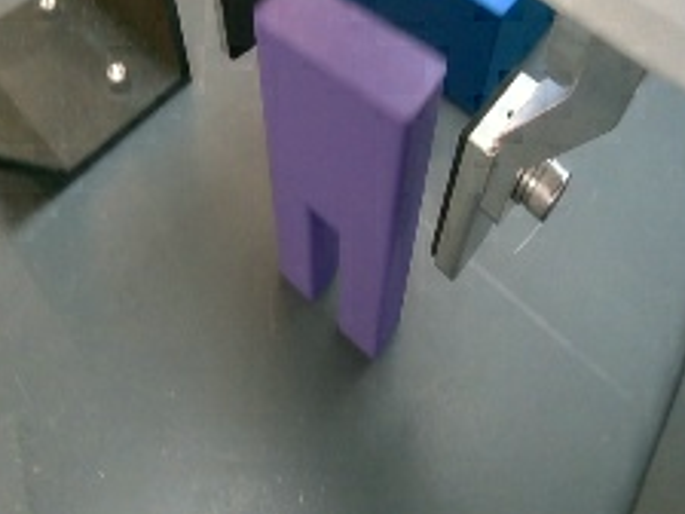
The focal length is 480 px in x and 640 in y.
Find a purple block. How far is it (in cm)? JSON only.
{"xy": [350, 99], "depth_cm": 12.3}
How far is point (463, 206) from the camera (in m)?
0.125
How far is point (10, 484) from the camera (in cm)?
17.2
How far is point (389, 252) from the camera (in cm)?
14.9
